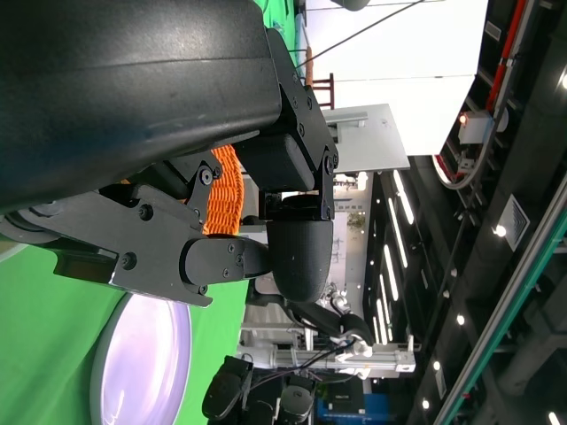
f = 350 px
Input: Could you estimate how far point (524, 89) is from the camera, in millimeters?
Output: 4052 millimeters.
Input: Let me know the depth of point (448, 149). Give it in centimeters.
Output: 552.1 centimeters.
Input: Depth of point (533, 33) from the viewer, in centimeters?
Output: 372.9 centimeters.
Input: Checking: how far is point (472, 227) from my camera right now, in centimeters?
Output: 530.1 centimeters.
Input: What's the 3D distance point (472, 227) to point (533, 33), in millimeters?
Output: 2700 millimeters.
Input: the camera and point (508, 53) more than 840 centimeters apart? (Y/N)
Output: N.
